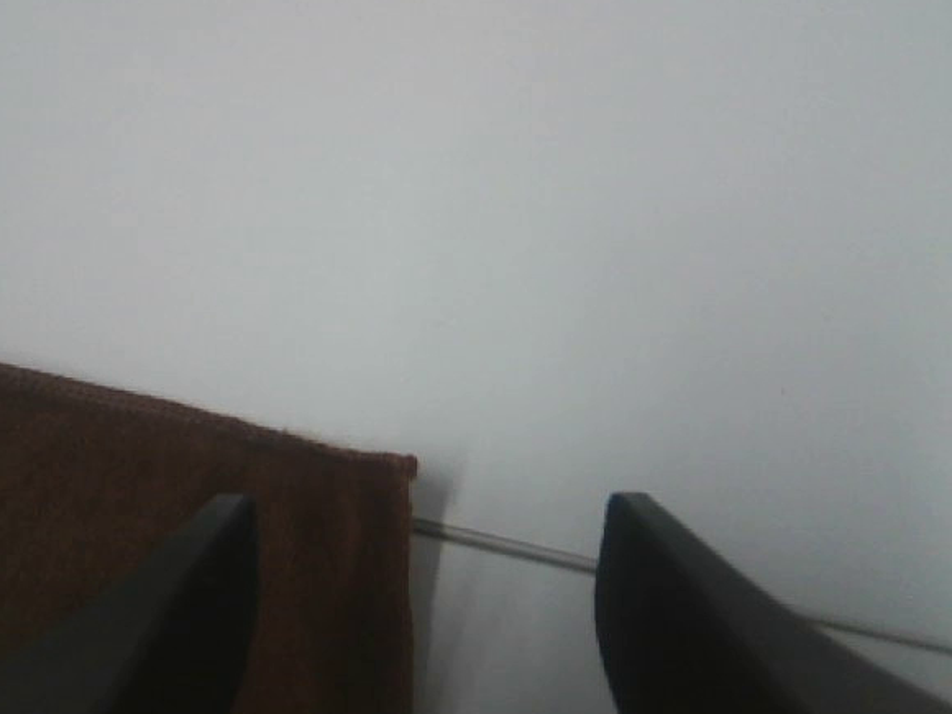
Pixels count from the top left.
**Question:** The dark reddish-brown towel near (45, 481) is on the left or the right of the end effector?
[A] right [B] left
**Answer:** B

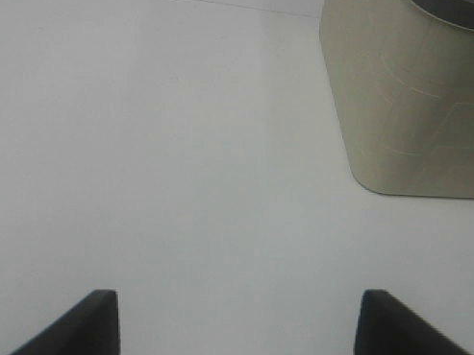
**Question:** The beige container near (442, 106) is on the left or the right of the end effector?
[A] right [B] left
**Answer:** A

